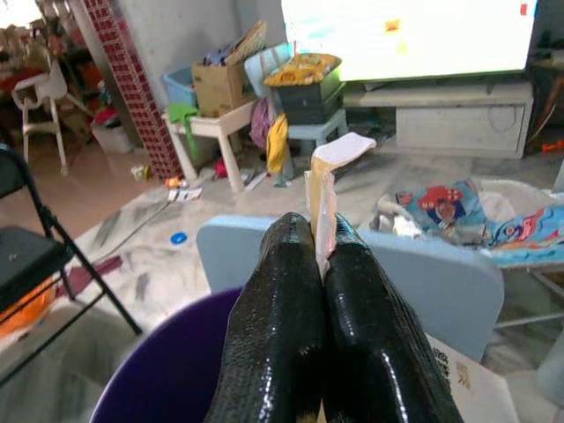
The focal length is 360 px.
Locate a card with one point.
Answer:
[458,374]

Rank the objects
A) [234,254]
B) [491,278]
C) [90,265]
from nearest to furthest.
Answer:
[491,278], [234,254], [90,265]

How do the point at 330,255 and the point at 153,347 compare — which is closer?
the point at 330,255

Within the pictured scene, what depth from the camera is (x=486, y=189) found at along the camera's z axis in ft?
3.69

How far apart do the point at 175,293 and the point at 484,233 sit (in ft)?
3.42

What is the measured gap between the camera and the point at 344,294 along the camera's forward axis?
61 millimetres

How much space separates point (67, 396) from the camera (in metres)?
1.04

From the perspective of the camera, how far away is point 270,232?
3.09 inches

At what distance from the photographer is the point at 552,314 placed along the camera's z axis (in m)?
0.89

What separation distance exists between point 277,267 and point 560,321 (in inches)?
45.77

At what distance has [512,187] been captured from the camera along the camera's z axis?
1022 mm

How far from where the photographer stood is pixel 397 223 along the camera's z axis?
914mm

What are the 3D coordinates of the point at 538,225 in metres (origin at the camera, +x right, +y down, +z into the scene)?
(0.630, 0.048, 0.863)

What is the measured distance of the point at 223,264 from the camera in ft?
1.64

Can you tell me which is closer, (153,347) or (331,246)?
(331,246)

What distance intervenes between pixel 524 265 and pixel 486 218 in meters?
0.45

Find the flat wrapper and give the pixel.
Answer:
(328,189)

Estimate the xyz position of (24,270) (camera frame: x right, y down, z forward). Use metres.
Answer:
(-0.669, 0.172, 0.940)

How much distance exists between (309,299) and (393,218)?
1053 mm
